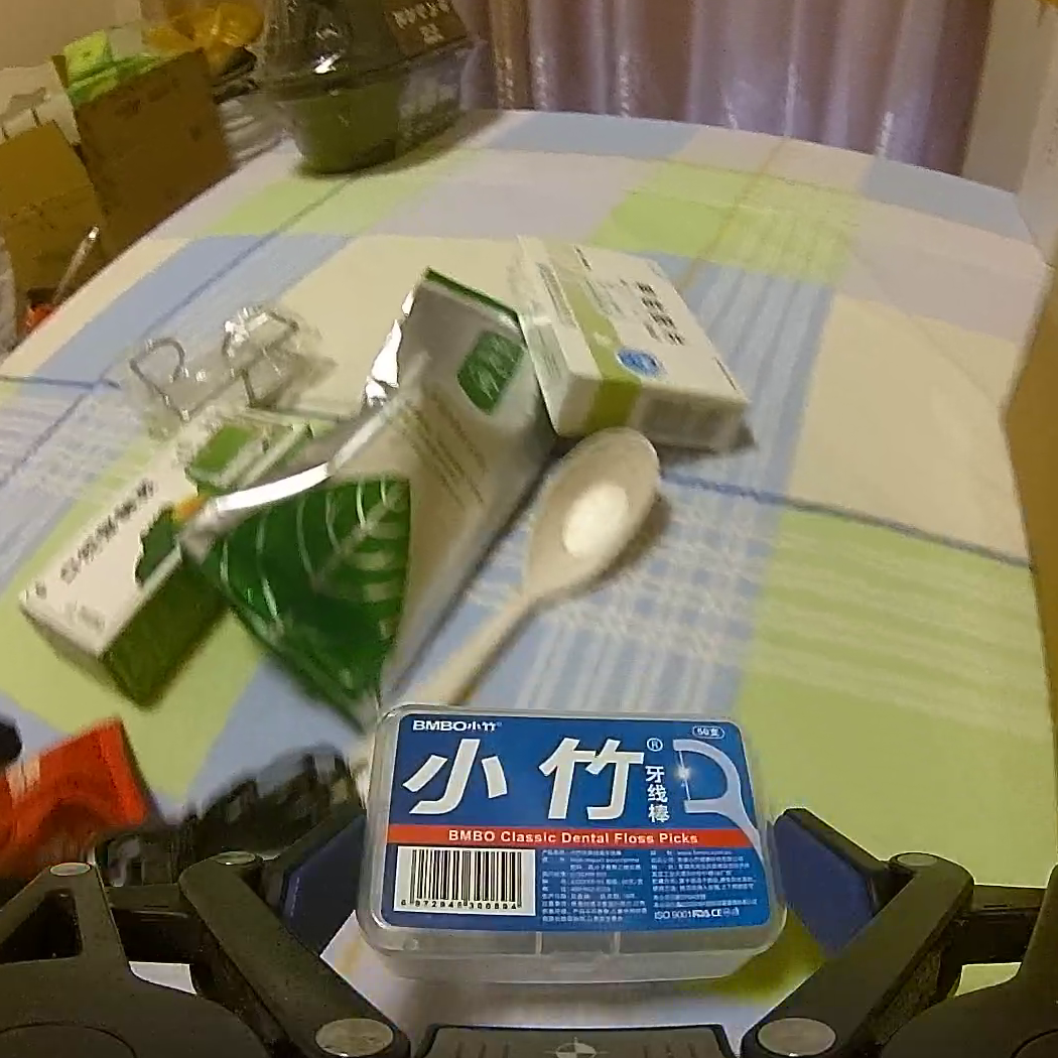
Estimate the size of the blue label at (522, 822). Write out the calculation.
Physical size: about 6.2 cm
Edges: (388, 818), (761, 830)
Apparent size = sqrt((761 - 388)^2 + (830 - 818)^2) = 373 px
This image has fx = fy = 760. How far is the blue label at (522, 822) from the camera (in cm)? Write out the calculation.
Distance = focal length * physical size / apparent size = 760 * 6.2 / 373 = 12.6 cm
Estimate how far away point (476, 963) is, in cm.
11.2
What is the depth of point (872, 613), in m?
0.231
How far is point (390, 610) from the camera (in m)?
0.215
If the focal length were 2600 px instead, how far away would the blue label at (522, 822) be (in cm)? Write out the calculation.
Distance = focal length * physical size / apparent size = 2600 * 6.2 / 373 = 43.2 cm
